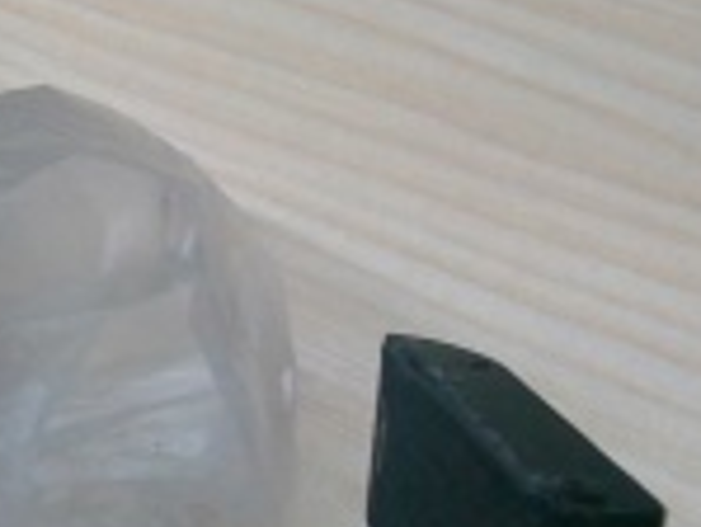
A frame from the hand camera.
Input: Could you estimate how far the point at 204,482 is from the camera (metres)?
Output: About 0.18 metres from the camera.
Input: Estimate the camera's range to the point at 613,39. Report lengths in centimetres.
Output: It's 25 centimetres away.
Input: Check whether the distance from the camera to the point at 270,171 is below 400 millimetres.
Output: yes
